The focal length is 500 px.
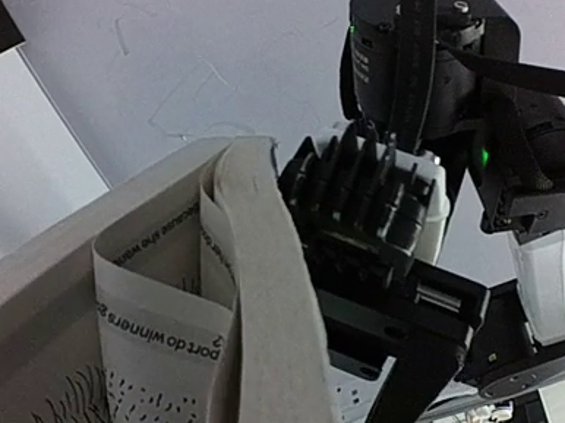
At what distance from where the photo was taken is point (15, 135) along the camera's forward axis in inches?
18.72

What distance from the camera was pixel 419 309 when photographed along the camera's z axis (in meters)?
0.166

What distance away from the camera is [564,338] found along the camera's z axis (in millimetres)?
374

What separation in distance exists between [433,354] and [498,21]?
0.147 m

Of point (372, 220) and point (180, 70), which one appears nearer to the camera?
point (372, 220)

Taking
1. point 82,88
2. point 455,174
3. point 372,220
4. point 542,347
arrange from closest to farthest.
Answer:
point 372,220 → point 455,174 → point 542,347 → point 82,88

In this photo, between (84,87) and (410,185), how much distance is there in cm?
55.0

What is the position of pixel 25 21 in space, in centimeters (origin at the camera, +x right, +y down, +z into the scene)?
(-31.1, -23.4, 52.3)

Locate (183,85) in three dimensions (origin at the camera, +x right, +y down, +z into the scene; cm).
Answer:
(-11.5, -14.7, 56.0)

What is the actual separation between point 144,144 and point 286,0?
0.244 metres

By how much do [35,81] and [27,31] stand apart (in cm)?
6.6

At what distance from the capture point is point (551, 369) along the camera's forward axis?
1.260ft

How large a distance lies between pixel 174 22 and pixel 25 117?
7.76 inches

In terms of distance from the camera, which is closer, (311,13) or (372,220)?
(372,220)

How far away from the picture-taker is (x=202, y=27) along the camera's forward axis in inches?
20.65

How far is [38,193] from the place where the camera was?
48.3 centimetres

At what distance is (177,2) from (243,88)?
12.5 centimetres

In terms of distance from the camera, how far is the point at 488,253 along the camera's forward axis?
0.624m

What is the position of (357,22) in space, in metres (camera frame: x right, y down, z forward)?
(0.031, -0.079, 0.196)

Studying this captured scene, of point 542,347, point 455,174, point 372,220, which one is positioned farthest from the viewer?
point 542,347

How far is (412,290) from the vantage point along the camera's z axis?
6.64 inches

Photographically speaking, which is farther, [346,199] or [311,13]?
[311,13]

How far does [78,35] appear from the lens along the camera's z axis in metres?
0.533
